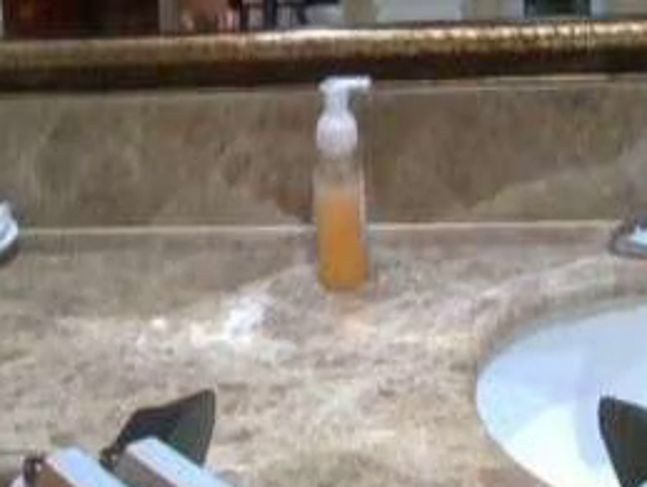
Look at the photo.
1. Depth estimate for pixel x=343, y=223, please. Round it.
80 centimeters
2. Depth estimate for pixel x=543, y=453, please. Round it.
61 centimeters
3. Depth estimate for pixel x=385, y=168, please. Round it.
91 centimeters
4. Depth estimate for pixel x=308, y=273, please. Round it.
85 centimeters
